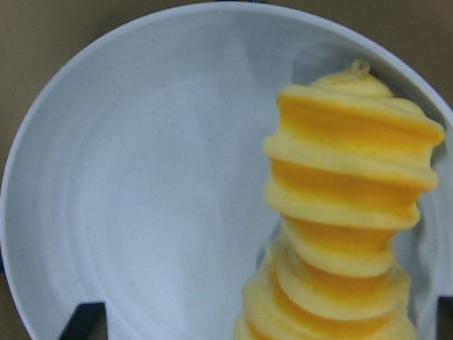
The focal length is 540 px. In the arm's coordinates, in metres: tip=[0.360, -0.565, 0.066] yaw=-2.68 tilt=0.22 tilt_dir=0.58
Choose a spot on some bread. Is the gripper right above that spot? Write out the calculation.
Bread: pixel (342, 232)
Spot straight below the gripper: (281, 268)
Gap right in the picture ≈ 0.021 m
Gap up in the picture ≈ 0.015 m
Picture right, in the arm's axes = (cos(yaw), sin(yaw)) = (cos(-2.68), sin(-2.68)) = (-0.895, -0.445)
Picture up, in the arm's axes = (-sin(yaw), cos(yaw)) = (0.445, -0.895)
Move = gap right × picture right + gap up × picture up = 0.021 × (-0.895, -0.445) + 0.015 × (0.445, -0.895) = (-0.012, -0.023) m
Target = tip + move = (0.360, -0.565) + (-0.012, -0.023) = (0.348, -0.588) m
Distance to move = √((-0.012)² + (-0.023)²) = 0.026 m
Lined up (within 0.02 m)? 0.026 ≥ 0.02, so no
